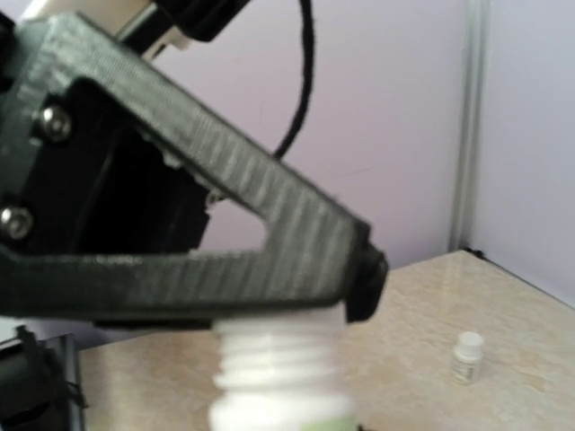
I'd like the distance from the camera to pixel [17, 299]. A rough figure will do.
0.07 m
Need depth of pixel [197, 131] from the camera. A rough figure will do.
0.08 m
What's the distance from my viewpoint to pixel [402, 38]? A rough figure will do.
0.72 m
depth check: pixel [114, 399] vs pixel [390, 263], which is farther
pixel [390, 263]
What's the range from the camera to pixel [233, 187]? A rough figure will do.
0.08 m
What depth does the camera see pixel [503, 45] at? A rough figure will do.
0.73 m
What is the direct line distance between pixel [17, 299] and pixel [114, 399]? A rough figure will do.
0.51 m
